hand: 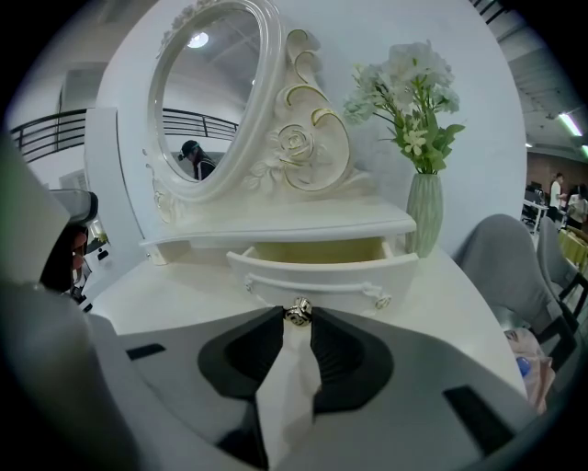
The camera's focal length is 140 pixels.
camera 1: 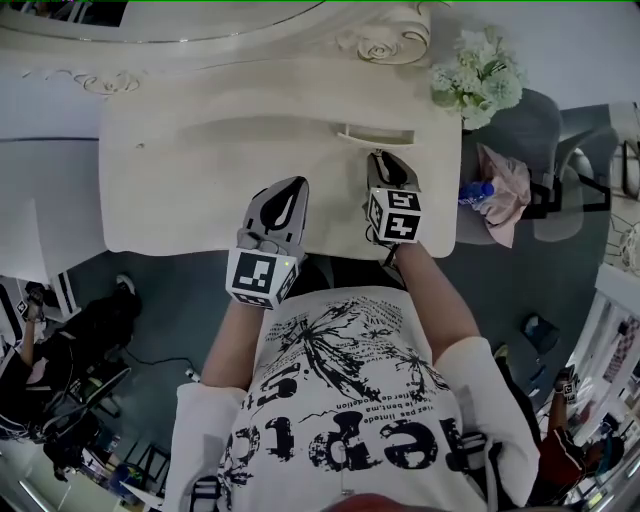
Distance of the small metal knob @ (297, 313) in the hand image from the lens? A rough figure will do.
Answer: Estimated at 0.10 m.
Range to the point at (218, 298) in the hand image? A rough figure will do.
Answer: Roughly 0.20 m.
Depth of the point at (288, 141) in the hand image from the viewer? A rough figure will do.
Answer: I'd estimate 0.19 m.
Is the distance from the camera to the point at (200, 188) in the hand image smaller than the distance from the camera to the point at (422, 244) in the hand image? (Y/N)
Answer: N
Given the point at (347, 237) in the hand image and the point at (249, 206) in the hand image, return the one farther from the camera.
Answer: I think the point at (249, 206) in the hand image.
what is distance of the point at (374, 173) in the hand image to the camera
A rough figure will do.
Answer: About 0.19 m.
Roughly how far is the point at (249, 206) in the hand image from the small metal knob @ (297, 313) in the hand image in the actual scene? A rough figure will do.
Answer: Somewhere around 0.24 m.
